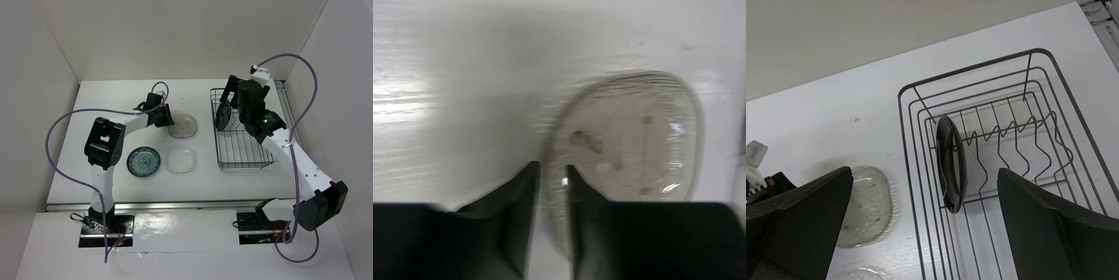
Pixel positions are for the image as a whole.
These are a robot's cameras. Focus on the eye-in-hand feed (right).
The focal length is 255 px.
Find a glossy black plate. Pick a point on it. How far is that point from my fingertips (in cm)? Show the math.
Where the fingertips would meet: at (923, 173), depth ≈ 14.9 cm
Glossy black plate: at (951, 163), depth ≈ 36.7 cm
Forward = object depth − fingertip depth = 36.7 − 14.9 = 21.8 cm
Right of the fingertips ≈ 3.1 cm
Down from the fingertips ≈ 1.4 cm
Straight-line distance = √(forward² + right² + down²) = √(21.8² + 3.1² + 1.4²) = 22.1 cm
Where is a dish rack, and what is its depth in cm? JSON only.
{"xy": [915, 182], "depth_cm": 47.4}
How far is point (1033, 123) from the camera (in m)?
0.456
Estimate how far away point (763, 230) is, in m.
0.074
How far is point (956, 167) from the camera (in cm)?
34.8
